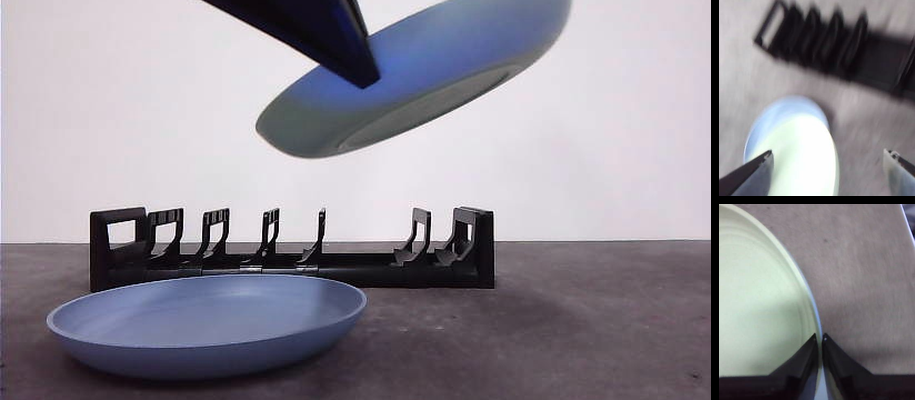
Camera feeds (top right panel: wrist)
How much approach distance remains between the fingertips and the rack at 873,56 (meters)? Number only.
0.368

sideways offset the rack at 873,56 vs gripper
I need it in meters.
0.079 right

